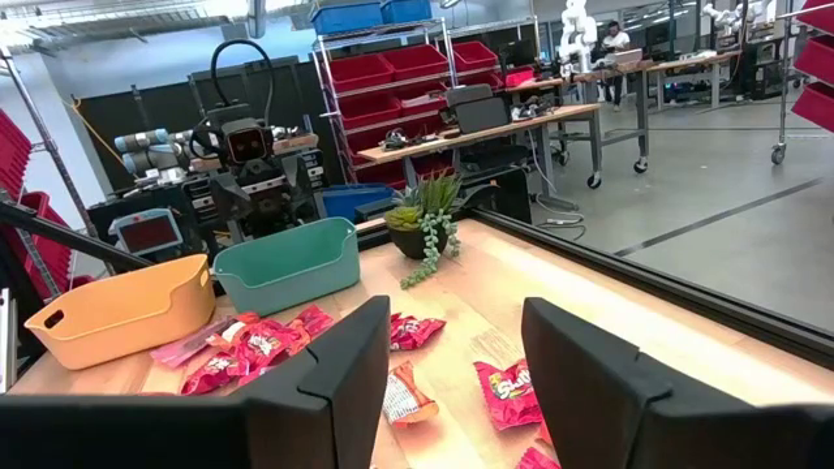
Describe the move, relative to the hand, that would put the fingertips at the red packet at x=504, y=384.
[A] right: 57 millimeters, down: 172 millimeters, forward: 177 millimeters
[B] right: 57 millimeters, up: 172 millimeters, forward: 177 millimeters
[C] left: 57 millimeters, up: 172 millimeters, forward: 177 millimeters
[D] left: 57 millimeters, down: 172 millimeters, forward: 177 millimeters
A
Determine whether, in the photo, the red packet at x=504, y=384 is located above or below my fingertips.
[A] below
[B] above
A
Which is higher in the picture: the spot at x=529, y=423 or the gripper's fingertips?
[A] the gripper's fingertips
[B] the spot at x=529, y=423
A
